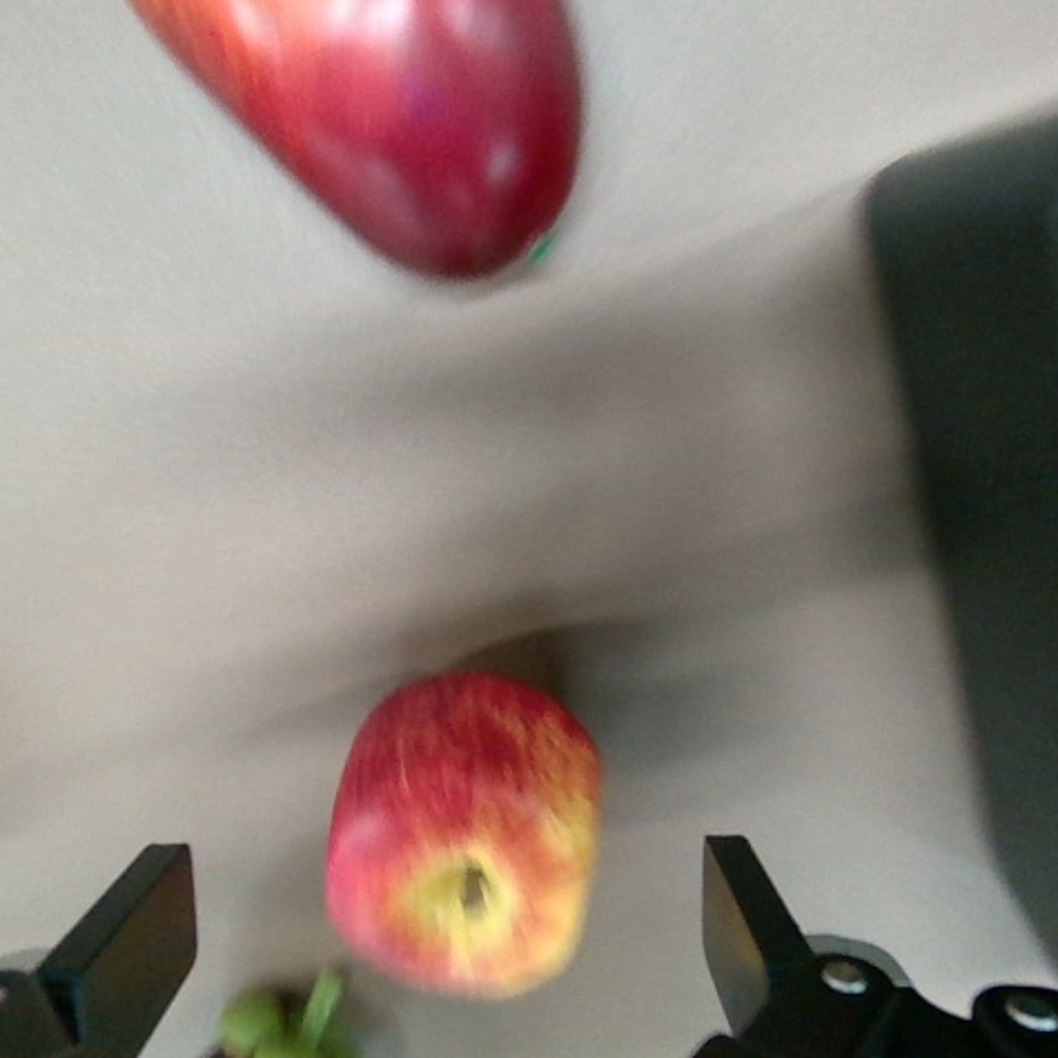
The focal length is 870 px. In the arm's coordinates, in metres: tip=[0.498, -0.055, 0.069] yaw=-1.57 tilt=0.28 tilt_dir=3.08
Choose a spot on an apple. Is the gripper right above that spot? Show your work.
Apple: pixel (468, 789)
Where the gripper would land: (464, 756)
Error right in the picture ~ 0.001 m
Error up in the picture ~ -0.004 m
Picture right, in the arm's axes = (cos(yaw), sin(yaw)) = (cos(-1.57), sin(-1.57)) = (0.001, -1.000)
Picture up, in the arm's axes = (-sin(yaw), cos(yaw)) = (1.000, 0.001)
Move = error right * picture right + error up * picture up = 0.001 * (0.001, -1.000) + (-0.004) * (1.000, 0.001) = (-0.004, -0.001) m
Goal = tip + move = (0.498, -0.055) + (-0.004, -0.001) = (0.494, -0.056) m
Distance to move = sqrt((-0.004)**2 + (-0.001)**2) = 0.004 m
Lined up (within 0.02 m)? 0.004 < 0.02, so yes
